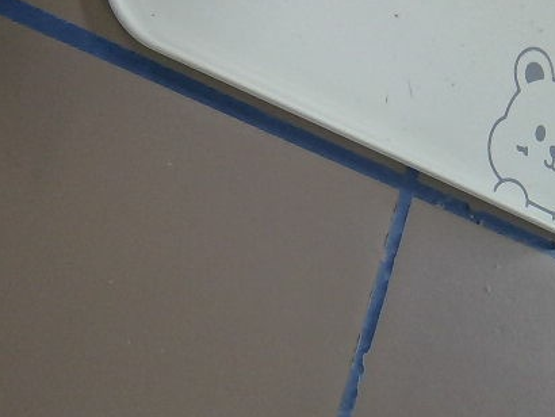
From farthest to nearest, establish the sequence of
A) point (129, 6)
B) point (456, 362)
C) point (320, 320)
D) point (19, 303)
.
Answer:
point (456, 362)
point (320, 320)
point (129, 6)
point (19, 303)

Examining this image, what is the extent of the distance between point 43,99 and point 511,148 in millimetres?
287

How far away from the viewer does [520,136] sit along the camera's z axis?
16.48 inches

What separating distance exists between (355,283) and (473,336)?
96 millimetres

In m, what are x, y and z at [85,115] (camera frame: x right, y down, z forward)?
(-0.090, -0.043, 0.292)

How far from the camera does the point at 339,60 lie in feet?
1.165

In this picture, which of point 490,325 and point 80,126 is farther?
point 490,325

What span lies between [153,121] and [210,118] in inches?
1.18

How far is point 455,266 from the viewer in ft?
1.297

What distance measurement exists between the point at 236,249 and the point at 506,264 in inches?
7.54

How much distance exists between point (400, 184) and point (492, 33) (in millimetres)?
118

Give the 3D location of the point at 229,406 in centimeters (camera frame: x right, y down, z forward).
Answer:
(-2.5, 10.4, 32.4)

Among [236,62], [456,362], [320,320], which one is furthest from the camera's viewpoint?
[456,362]

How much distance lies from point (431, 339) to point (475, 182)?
0.101 metres

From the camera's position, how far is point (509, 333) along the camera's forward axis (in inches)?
16.39

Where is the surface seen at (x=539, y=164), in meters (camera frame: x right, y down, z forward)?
(0.171, -0.028, 0.426)

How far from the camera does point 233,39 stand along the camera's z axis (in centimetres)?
32.5

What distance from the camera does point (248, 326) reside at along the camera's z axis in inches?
12.96

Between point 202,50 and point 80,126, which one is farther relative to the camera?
point 202,50

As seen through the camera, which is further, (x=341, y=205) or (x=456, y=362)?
(x=456, y=362)

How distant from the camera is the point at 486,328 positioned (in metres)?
0.407

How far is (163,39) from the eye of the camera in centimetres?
30.7

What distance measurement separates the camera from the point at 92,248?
292mm
